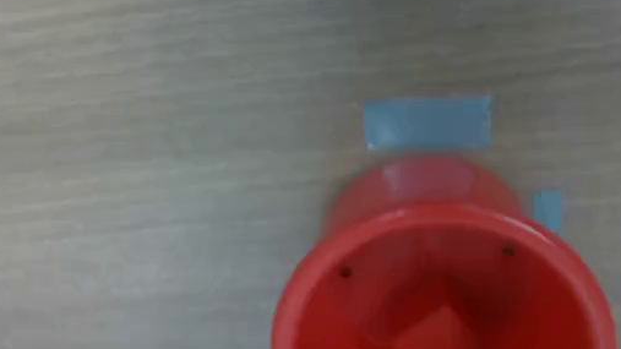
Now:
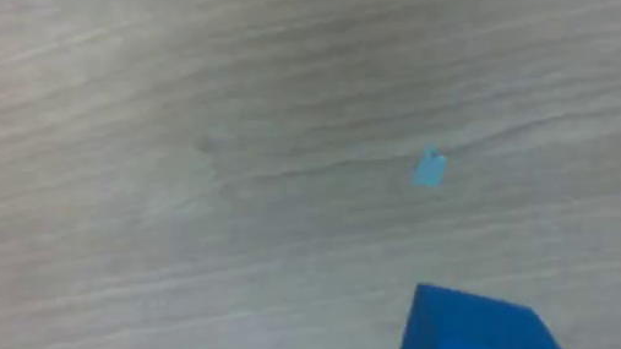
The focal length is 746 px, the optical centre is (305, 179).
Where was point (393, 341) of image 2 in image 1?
out of view
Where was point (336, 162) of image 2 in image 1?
out of view
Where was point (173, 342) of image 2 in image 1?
out of view
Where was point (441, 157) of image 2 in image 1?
out of view
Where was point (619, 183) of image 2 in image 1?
out of view
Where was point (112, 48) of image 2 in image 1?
out of view
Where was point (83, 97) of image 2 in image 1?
out of view
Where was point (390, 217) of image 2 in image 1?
out of view
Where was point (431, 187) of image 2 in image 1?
out of view
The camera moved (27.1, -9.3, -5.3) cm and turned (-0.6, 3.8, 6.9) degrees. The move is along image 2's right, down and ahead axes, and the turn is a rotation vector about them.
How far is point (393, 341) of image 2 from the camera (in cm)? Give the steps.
Same point in image 1: out of view, so can't triangulate
Depth by eye ≈ 32.3 cm
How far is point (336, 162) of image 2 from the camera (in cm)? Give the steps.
Same point in image 1: out of view, so can't triangulate
Depth by eye ≈ 29.3 cm
